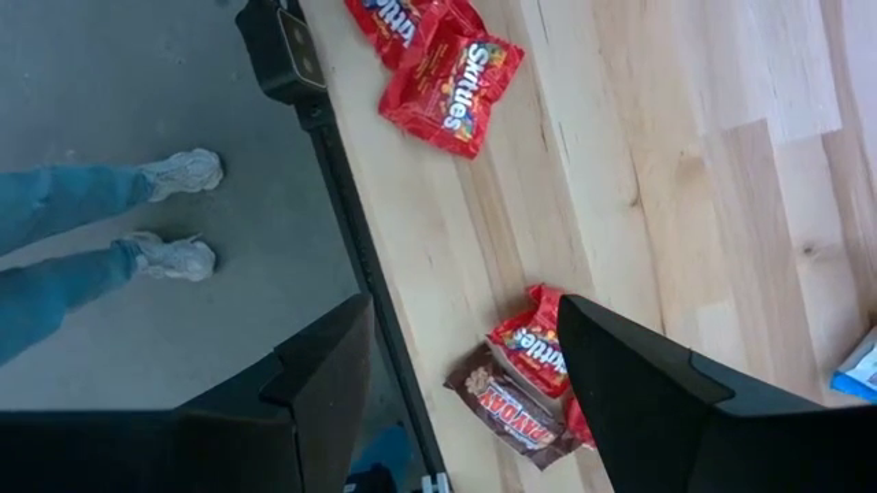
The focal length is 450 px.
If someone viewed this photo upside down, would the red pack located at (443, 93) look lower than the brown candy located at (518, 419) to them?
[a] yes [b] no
a
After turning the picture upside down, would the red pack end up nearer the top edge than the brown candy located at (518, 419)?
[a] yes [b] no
b
